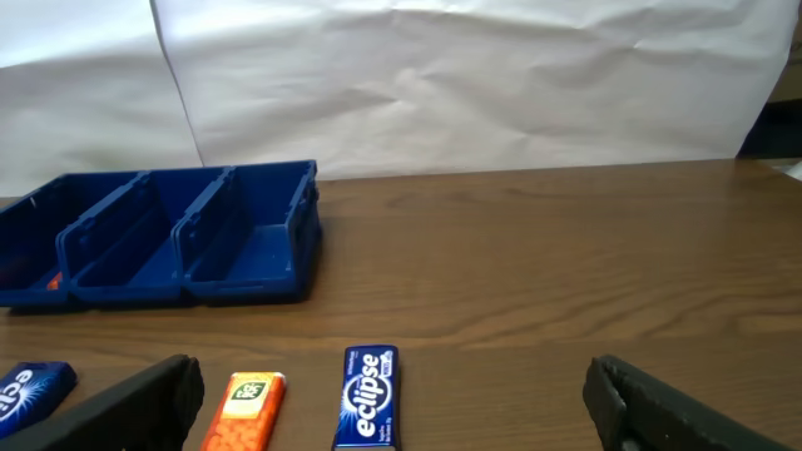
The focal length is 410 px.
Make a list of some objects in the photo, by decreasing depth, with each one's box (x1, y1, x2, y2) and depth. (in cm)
- blue plastic bin: [175, 162, 321, 301], 49.3 cm
- blue plastic bin: [0, 172, 137, 307], 42.0 cm
- blue plastic bin: [59, 168, 224, 304], 41.3 cm
- blue eclipse mint pack: [0, 362, 76, 438], 27.9 cm
- orange tic tac box: [202, 372, 286, 451], 25.9 cm
- blue eclipse mint pack: [332, 345, 401, 451], 25.5 cm

